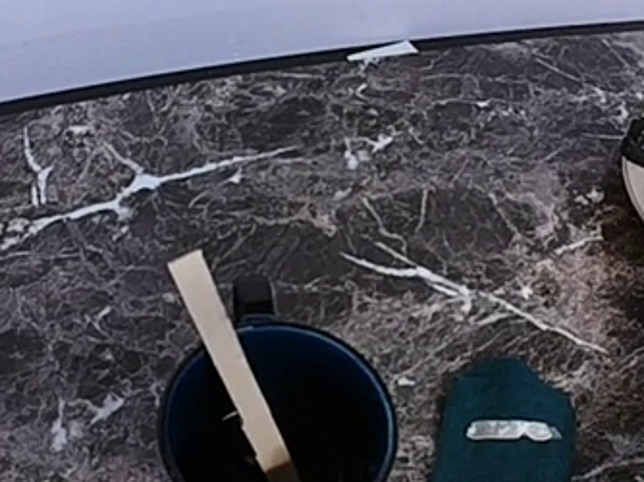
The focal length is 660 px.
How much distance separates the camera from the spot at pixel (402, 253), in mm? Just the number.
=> 398
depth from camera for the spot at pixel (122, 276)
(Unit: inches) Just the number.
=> 14
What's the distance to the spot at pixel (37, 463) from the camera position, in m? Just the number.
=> 0.30
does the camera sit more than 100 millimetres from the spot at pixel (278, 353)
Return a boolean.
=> True
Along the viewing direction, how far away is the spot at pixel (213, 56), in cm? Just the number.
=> 49
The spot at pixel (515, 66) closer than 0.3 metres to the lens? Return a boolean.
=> False
